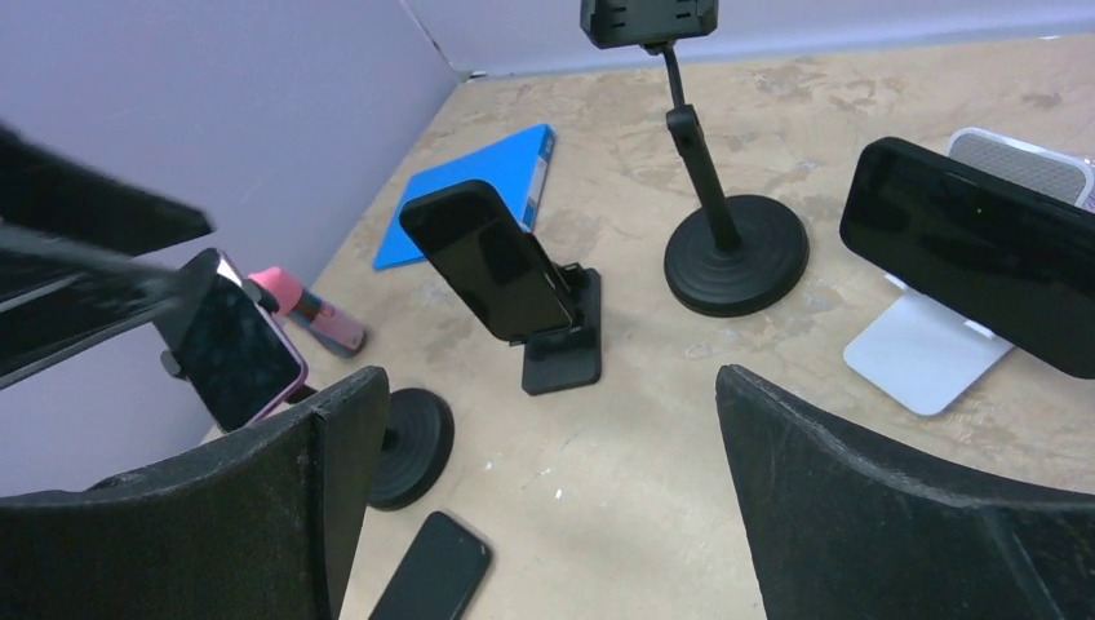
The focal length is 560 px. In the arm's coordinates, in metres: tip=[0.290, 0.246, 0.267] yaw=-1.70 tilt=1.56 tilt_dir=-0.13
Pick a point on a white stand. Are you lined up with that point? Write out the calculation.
White stand: pixel (920, 355)
Going straight down, the gripper lands at: (756, 580)
Gap right in the picture ~ 0.126 m
Gap up in the picture ~ 0.113 m
Picture right, in the arm's axes = (cos(yaw), sin(yaw)) = (cos(-1.70), sin(-1.70)) = (-0.129, -0.992)
Picture up, in the arm's axes = (-sin(yaw), cos(yaw)) = (0.992, -0.129)
Move = gap right * picture right + gap up * picture up = 0.126 * (-0.129, -0.992) + 0.113 * (0.992, -0.129) = (0.096, -0.140) m
Target = tip + move = (0.290, 0.246) + (0.096, -0.140) = (0.386, 0.106) m
Length of the move = sqrt(0.096**2 + (-0.140)**2) = 0.170 m
Lined up (within 0.02 m)? 0.170 >= 0.02, so no
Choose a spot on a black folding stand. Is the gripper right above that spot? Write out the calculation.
Black folding stand: pixel (563, 364)
Going straight down, the gripper lands at: (756, 580)
Gap right in the picture ~ -0.118 m
Gap up in the picture ~ 0.178 m
Picture right, in the arm's axes = (cos(yaw), sin(yaw)) = (cos(-1.70), sin(-1.70)) = (-0.129, -0.992)
Picture up, in the arm's axes = (-sin(yaw), cos(yaw)) = (0.992, -0.129)
Move = gap right * picture right + gap up * picture up = -0.118 * (-0.129, -0.992) + 0.178 * (0.992, -0.129) = (0.192, 0.094) m
Target = tip + move = (0.290, 0.246) + (0.192, 0.094) = (0.482, 0.340) m
Length of the move = sqrt(0.192**2 + 0.094**2) = 0.214 m
Lined up (within 0.02 m)? 0.214 >= 0.02, so no
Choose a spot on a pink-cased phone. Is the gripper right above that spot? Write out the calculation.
Pink-cased phone: pixel (233, 342)
Going straight down, the gripper lands at: (756, 580)
Gap right in the picture ~ -0.291 m
Gap up in the picture ~ 0.150 m
Picture right, in the arm's axes = (cos(yaw), sin(yaw)) = (cos(-1.70), sin(-1.70)) = (-0.129, -0.992)
Picture up, in the arm's axes = (-sin(yaw), cos(yaw)) = (0.992, -0.129)
Move = gap right * picture right + gap up * picture up = -0.291 * (-0.129, -0.992) + 0.150 * (0.992, -0.129) = (0.186, 0.269) m
Target = tip + move = (0.290, 0.246) + (0.186, 0.269) = (0.476, 0.515) m
Length of the move = sqrt(0.186**2 + 0.269**2) = 0.327 m
Lined up (within 0.02 m)? 0.327 >= 0.02, so no
